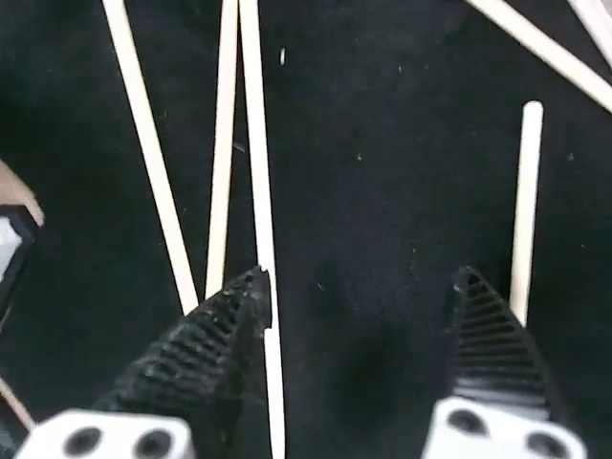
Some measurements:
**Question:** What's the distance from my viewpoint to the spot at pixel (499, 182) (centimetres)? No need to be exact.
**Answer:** 16 centimetres

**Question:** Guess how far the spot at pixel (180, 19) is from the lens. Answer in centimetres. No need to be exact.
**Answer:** 15 centimetres

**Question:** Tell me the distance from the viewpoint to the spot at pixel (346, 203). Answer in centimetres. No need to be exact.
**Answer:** 16 centimetres

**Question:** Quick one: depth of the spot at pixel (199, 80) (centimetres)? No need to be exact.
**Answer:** 15 centimetres

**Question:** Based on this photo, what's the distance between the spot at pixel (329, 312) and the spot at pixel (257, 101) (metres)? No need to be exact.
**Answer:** 0.08 metres

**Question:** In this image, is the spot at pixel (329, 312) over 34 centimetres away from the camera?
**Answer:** no

